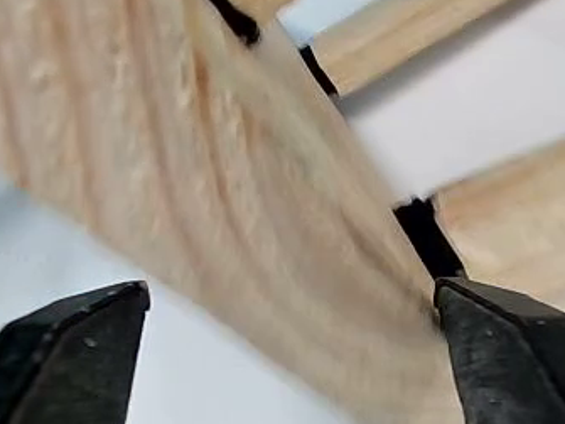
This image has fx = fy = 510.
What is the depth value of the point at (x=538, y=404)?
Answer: The depth is 6.0 centimeters.
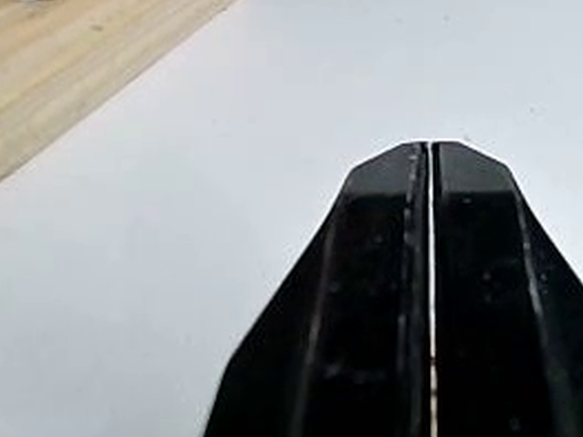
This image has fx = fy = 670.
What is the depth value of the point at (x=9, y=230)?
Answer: The depth is 16.5 centimeters.
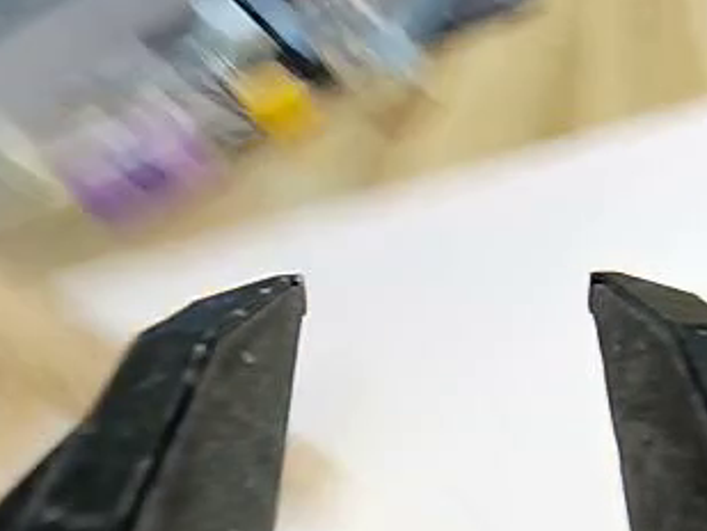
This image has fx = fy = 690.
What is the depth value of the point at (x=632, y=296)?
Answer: The depth is 8.1 centimeters.
